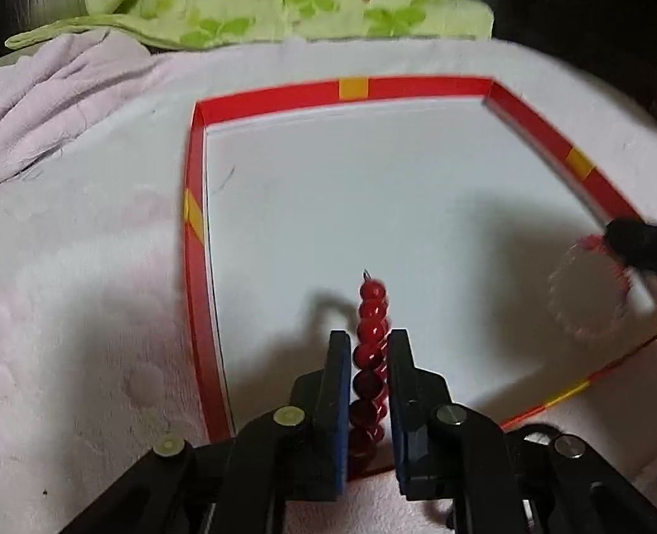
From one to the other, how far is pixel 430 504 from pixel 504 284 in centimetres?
11.7

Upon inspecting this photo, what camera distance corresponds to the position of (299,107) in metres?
0.287

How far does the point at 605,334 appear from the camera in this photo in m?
0.165

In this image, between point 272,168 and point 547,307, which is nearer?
point 547,307

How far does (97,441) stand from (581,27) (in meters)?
1.117

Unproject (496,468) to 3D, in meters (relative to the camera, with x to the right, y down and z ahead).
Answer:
(0.031, 0.039, 0.061)

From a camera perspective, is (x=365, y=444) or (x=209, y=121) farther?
(x=209, y=121)

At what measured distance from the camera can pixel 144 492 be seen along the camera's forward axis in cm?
5.9

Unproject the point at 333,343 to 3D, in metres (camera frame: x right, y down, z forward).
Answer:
(0.001, 0.023, 0.115)

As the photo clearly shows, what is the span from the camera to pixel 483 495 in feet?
0.181

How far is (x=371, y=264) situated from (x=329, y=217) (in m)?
0.041

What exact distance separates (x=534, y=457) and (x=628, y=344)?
152 millimetres

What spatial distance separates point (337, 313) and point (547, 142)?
225mm

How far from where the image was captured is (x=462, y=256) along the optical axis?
199 mm

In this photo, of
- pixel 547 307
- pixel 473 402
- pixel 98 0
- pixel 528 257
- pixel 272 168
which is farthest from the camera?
pixel 98 0

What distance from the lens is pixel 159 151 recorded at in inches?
11.09

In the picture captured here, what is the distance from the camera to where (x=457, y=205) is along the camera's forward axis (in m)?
0.226

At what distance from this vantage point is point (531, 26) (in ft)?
2.598

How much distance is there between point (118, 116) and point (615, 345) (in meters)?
0.461

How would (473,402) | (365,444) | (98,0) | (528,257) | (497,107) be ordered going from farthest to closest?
(98,0)
(497,107)
(528,257)
(473,402)
(365,444)

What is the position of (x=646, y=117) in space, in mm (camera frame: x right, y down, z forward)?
(447, -207, 377)

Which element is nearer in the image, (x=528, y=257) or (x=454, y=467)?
(x=454, y=467)

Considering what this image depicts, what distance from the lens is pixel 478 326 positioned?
172 mm
